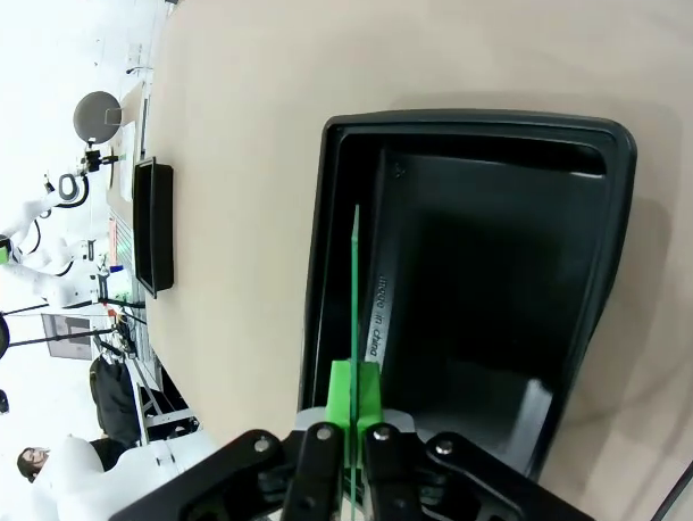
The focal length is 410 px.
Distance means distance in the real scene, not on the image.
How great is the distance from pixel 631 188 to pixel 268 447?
0.392 feet

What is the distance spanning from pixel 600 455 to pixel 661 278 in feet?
0.232

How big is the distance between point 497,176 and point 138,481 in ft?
2.419

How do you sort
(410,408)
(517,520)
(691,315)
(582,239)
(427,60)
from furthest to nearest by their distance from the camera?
(410,408) > (427,60) > (582,239) > (691,315) > (517,520)

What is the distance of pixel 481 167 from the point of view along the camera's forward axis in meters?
0.160

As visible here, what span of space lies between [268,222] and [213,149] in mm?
140

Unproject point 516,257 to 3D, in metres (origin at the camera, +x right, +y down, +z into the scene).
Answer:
(0.066, -0.002, 0.150)

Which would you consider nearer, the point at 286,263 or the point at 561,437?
the point at 561,437

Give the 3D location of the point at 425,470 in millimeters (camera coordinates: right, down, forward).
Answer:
(20, 54, 94)

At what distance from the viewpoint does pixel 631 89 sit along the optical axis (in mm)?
107

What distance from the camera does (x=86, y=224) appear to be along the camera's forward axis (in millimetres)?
2635

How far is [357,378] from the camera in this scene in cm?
12.9

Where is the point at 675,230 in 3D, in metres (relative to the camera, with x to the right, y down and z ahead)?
(0.107, -0.011, 0.101)

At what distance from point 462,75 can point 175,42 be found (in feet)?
1.690

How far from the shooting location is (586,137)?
100mm

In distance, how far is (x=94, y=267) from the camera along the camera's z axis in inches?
83.63

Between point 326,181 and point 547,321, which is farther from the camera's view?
point 326,181

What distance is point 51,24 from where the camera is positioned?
83.25 inches

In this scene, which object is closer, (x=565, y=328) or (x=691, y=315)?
(x=691, y=315)

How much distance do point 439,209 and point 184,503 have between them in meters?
0.151

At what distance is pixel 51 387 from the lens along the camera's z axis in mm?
2351

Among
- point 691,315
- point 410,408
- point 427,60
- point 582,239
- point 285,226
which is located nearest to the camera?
point 691,315

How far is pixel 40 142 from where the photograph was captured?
230.4 cm
